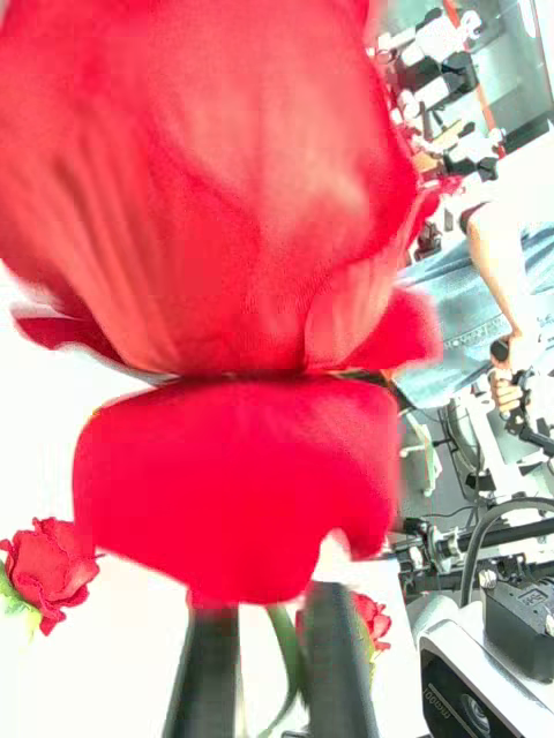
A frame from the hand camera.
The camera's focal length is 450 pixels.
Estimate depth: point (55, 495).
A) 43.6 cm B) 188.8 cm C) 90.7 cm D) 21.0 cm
A

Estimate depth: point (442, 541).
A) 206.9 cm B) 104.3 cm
B

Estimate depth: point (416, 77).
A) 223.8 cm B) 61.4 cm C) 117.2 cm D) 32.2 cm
A

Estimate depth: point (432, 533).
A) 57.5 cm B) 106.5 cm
B

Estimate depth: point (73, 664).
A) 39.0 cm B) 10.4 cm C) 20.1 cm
A

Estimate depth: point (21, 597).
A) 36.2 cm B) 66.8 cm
A

